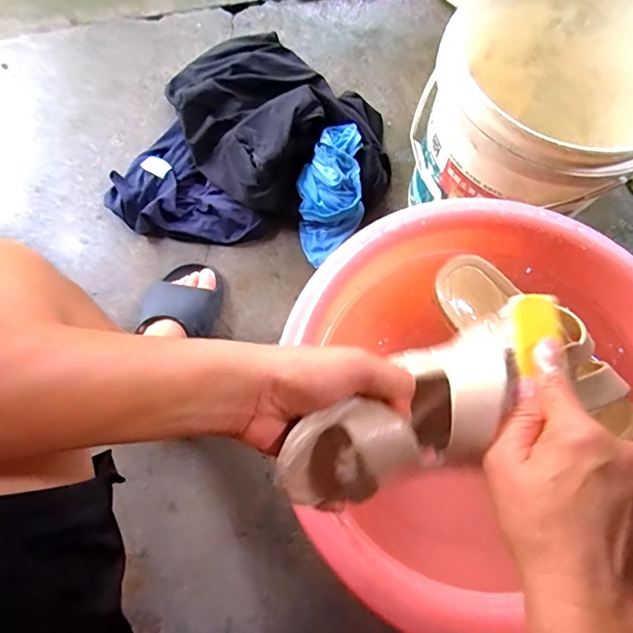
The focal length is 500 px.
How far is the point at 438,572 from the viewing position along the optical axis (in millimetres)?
605

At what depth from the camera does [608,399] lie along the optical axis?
52.8 cm

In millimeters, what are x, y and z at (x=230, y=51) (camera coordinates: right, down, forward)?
(-170, -523, 991)

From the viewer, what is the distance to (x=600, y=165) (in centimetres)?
58.1

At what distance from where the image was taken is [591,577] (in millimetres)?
263

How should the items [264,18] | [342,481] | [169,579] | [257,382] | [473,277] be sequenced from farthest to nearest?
[264,18] → [169,579] → [473,277] → [342,481] → [257,382]

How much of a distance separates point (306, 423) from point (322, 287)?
0.25 m

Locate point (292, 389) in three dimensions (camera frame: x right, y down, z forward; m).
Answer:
(-0.015, 0.045, 0.313)

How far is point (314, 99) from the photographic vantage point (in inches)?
35.00

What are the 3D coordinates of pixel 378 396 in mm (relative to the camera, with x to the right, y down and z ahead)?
(40, 52, 325)

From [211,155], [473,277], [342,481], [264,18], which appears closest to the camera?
[342,481]

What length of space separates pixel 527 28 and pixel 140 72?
2.403 ft

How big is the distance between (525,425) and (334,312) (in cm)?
27.6

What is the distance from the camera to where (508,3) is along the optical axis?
0.69 metres

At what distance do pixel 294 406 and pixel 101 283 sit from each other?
2.285ft

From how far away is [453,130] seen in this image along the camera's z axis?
680 millimetres

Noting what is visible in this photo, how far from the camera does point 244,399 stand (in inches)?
12.40

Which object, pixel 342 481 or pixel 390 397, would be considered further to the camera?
pixel 342 481

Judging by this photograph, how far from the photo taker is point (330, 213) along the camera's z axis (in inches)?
34.61

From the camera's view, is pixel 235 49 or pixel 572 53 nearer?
pixel 572 53

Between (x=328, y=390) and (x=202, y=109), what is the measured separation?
2.446 ft

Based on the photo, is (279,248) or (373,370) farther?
(279,248)

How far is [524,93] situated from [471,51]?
150 millimetres
